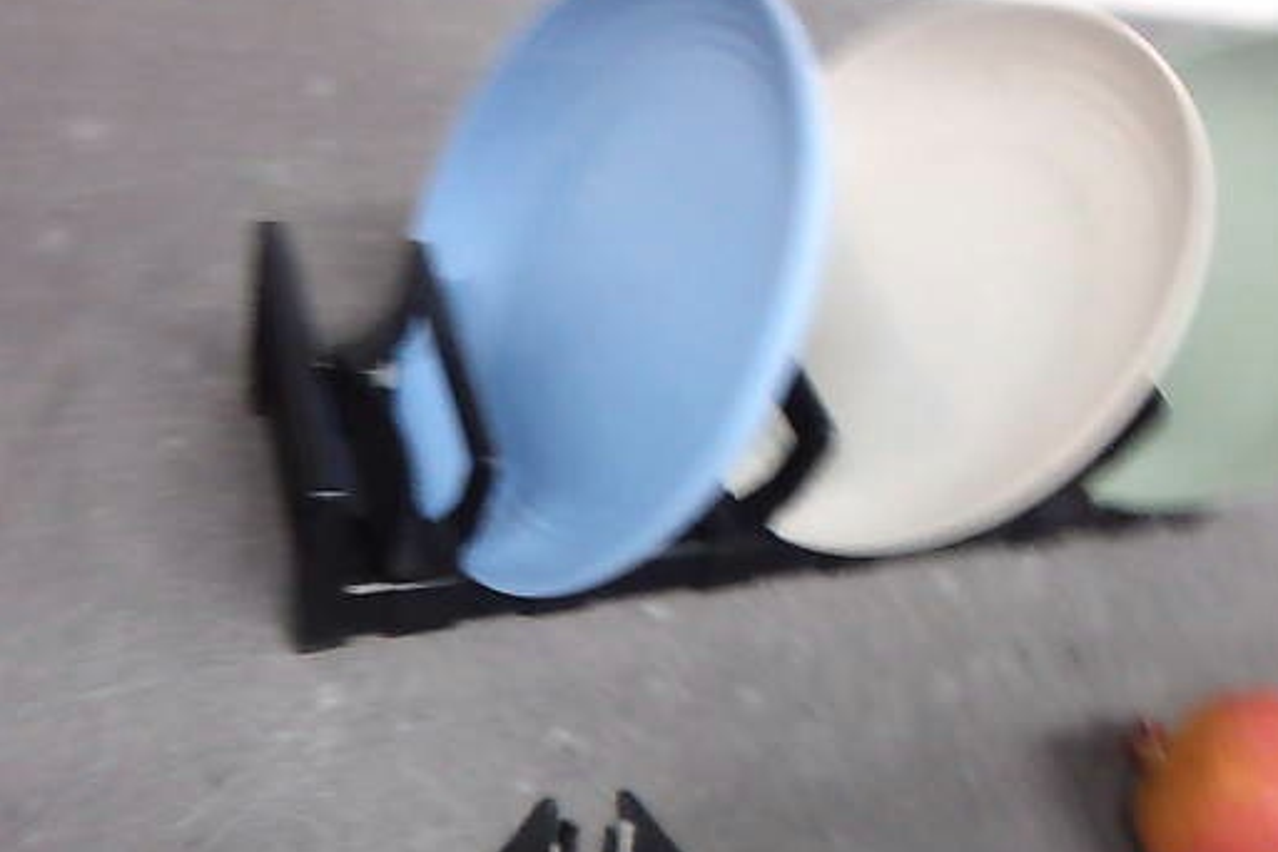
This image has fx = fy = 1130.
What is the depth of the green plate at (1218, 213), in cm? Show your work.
Actual size: about 19.2 cm
Edges: (1218, 46), (1218, 496)
Apparent size = 496 - 46 = 450 px
Distance = focal length * actual size / apparent size = 1130 * 19.2 / 450 = 48.2 cm
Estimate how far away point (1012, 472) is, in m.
0.376
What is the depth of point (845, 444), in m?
0.422
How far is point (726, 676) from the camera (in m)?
0.409
